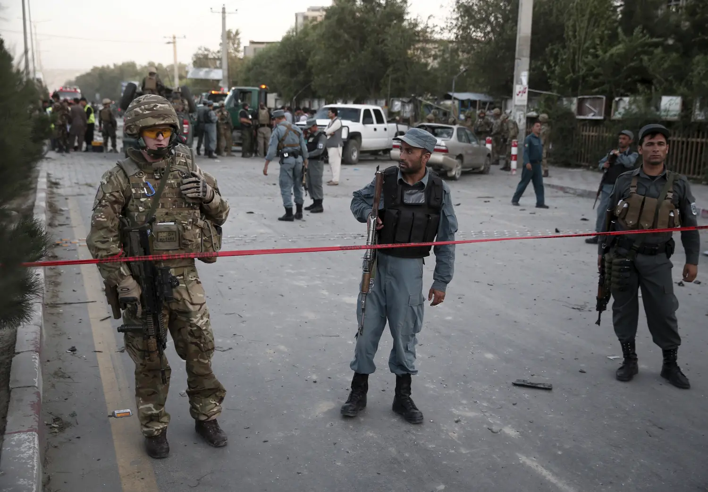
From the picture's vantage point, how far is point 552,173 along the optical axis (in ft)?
69.8

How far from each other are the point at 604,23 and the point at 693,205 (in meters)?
20.8

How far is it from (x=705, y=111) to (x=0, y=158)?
1879 centimetres

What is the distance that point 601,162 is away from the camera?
1010cm

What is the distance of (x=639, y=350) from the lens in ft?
19.5

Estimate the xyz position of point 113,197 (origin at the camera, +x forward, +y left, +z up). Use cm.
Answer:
(371, 127, 26)

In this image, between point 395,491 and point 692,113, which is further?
point 692,113

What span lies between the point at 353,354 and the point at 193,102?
16517 millimetres

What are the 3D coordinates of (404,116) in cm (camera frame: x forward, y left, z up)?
(3528, -253, 652)

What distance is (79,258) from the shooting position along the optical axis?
8.75 m

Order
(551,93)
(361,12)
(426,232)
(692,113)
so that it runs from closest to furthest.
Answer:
(426,232) < (692,113) < (551,93) < (361,12)

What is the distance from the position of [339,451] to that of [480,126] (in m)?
21.7

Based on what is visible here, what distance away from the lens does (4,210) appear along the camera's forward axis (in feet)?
8.32

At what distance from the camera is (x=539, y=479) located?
12.5ft

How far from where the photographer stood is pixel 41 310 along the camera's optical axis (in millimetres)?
5938

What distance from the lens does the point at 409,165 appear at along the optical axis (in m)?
4.35

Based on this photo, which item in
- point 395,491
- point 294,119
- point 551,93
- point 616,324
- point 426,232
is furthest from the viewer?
point 294,119

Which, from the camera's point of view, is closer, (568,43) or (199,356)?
(199,356)

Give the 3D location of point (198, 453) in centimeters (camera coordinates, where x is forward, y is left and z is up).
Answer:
(399, 89, -118)

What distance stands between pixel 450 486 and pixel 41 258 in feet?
7.61

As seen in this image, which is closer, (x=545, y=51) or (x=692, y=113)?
(x=692, y=113)

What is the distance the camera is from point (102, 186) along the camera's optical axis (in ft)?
12.3

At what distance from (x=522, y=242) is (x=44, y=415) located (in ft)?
25.1
